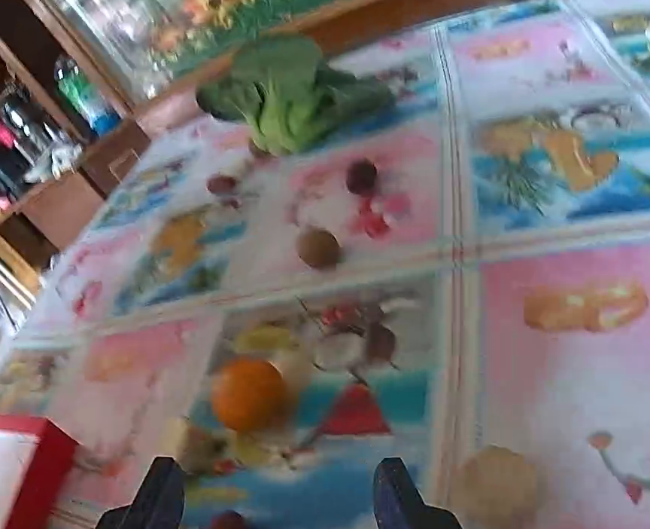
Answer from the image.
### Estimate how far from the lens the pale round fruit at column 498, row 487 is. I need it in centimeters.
roughly 11.8 cm

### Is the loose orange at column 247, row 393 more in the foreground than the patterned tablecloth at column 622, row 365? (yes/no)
no

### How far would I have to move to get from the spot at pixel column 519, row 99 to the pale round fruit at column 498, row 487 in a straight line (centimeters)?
roughly 27.1 cm

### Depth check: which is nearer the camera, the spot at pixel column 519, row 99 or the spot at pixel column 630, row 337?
the spot at pixel column 630, row 337

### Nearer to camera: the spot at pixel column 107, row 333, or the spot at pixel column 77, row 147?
the spot at pixel column 107, row 333

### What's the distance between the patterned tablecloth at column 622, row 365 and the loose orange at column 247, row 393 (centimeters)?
roughly 14.5 cm

